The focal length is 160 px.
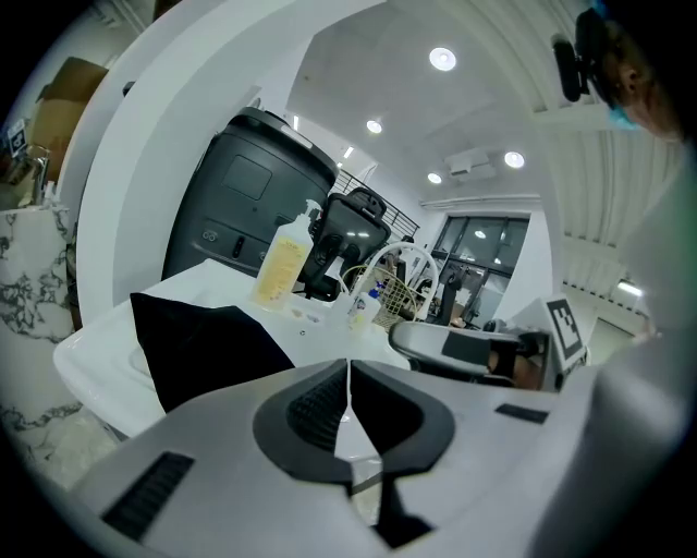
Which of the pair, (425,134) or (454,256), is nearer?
(425,134)

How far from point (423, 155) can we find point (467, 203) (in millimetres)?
2270

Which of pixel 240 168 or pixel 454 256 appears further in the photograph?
pixel 454 256

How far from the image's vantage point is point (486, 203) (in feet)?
13.30

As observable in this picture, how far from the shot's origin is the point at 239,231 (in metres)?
0.54

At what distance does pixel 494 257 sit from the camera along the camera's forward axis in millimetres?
3861

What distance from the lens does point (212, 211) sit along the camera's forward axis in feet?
1.55

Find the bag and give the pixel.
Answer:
(200, 350)

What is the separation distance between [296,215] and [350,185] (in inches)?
231.87

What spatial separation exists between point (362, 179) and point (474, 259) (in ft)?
15.49

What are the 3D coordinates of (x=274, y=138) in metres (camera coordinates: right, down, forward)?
(-0.264, -0.511, 0.465)

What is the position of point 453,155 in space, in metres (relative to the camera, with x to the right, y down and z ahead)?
(3.138, -3.656, 3.689)

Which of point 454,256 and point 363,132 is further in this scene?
point 454,256

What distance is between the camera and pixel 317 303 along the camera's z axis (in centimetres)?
58.1

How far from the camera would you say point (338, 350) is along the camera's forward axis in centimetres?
50.9

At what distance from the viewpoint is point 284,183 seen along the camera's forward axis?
0.56 meters

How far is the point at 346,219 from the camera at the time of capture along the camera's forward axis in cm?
106.5

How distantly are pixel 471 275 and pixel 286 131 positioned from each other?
5.61 meters
